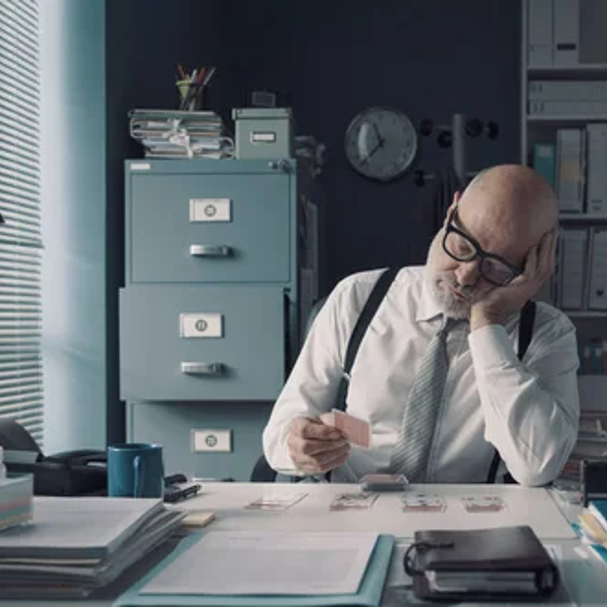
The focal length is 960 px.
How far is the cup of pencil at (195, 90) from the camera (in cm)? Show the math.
Opposite edges: (195, 68), (195, 110)
True size parallel to the image plane ≈ 14.0 cm
Size in the image = 110 − 68 = 42 px
Distance from the camera = focal length × true size / size in the image = 960 × 14.0 / 42 = 320.0 cm
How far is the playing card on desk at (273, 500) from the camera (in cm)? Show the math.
Opposite edges: (247, 506), (308, 494)
True size parallel to the image plane ≈ 9.6 cm
Size in the image = √((308 − 247)² + (506 − 494)²) = 62 px
Distance from the camera = focal length × true size / size in the image = 960 × 9.6 / 62 = 148.6 cm
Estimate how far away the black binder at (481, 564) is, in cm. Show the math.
Opposite edges: (402, 565), (554, 562)
True size parallel to the image plane ≈ 15.4 cm
Size in the image = √((554 − 402)² + (565 − 562)²) = 152 px
Distance from the camera = focal length × true size / size in the image = 960 × 15.4 / 152 = 97.3 cm
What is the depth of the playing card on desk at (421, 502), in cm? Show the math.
Opposite edges: (402, 503), (446, 503)
True size parallel to the image plane ≈ 6.6 cm
Size in the image = 446 − 402 = 44 px
Distance from the camera = focal length × true size / size in the image = 960 × 6.6 / 44 = 144.0 cm
